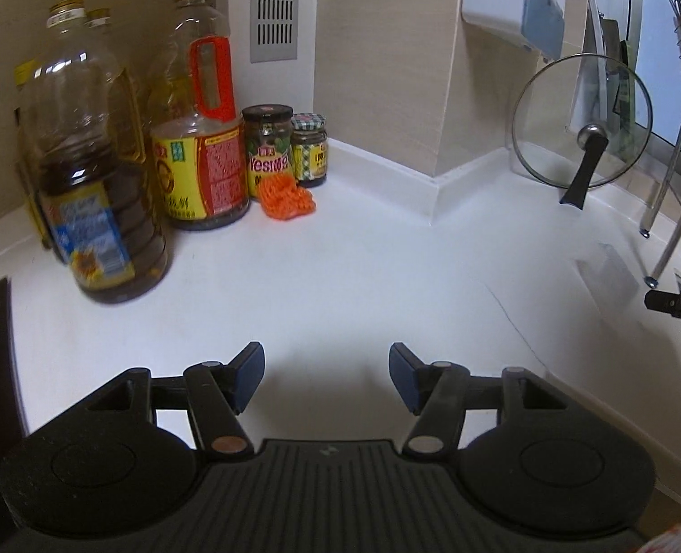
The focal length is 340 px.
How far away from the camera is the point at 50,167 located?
0.186 m

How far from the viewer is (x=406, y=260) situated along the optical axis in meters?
0.365

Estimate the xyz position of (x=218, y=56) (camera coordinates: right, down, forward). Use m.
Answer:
(-0.122, -0.223, 0.269)

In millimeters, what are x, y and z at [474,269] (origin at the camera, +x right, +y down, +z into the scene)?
(152, -8, 360)

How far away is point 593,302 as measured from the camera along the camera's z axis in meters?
0.331

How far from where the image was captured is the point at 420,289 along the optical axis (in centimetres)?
33.0

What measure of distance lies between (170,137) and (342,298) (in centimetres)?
24.3

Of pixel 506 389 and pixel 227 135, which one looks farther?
pixel 227 135

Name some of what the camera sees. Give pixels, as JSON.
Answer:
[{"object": "crumpled orange net", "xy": [287, 196]}]

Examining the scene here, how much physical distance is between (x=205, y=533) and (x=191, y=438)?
185 mm

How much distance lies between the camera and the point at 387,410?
23.0 centimetres

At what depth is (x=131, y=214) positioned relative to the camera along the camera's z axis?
0.248m

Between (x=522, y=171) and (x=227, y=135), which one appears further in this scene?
(x=522, y=171)

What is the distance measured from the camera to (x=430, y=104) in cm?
35.3

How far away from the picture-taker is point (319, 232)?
1.290 ft

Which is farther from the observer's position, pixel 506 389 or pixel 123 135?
pixel 123 135

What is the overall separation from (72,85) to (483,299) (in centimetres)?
42.6

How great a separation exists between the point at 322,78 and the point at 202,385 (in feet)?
1.602
